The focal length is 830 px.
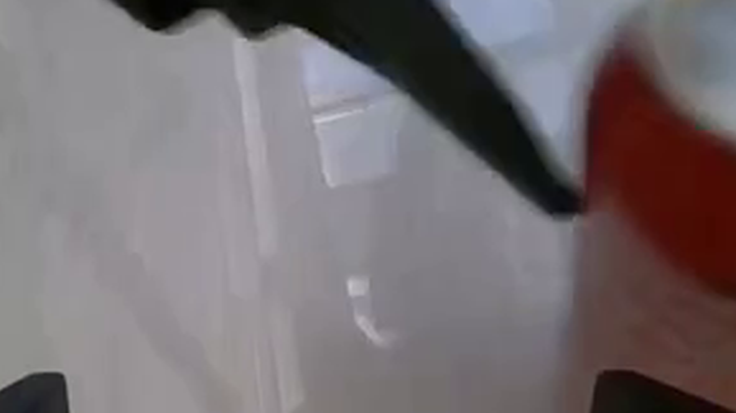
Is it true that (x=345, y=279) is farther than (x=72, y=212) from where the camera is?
No

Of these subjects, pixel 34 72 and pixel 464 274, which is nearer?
pixel 464 274

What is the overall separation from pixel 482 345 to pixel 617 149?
0.109 metres

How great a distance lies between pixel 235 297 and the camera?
24.5cm

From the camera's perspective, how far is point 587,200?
0.459 ft

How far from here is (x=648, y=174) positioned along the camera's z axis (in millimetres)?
117

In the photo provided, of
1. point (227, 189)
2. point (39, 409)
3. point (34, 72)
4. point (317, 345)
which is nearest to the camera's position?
point (39, 409)

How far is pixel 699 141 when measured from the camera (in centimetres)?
10.9

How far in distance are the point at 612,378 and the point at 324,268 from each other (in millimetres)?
146

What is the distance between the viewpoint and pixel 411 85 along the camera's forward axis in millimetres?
140

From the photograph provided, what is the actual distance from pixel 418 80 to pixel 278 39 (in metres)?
0.188

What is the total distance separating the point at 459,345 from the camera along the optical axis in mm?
224

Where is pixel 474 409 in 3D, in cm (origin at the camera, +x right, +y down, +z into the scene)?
(2.7, 5.1, 21.2)

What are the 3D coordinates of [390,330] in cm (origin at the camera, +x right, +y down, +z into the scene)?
(0.6, 3.4, 23.0)

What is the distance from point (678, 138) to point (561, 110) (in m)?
0.161

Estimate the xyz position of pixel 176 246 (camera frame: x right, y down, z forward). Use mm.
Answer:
(-61, 13, 260)

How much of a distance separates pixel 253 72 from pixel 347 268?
99 mm

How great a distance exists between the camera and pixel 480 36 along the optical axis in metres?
0.298

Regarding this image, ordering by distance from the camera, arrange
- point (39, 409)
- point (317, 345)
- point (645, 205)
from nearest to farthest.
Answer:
point (39, 409)
point (645, 205)
point (317, 345)

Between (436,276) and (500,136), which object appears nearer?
(500,136)

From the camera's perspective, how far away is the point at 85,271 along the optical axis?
259 mm

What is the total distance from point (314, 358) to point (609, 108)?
0.411 feet

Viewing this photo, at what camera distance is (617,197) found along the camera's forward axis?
124mm
